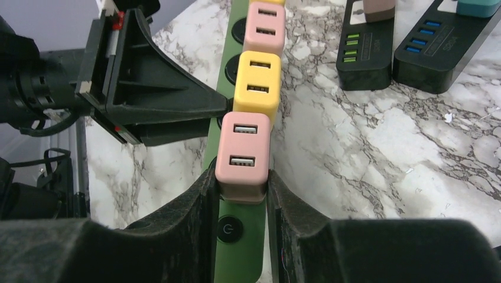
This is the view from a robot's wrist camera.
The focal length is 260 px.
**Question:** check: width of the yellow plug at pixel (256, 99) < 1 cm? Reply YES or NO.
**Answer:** NO

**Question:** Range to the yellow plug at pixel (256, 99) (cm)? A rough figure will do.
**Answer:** 14 cm

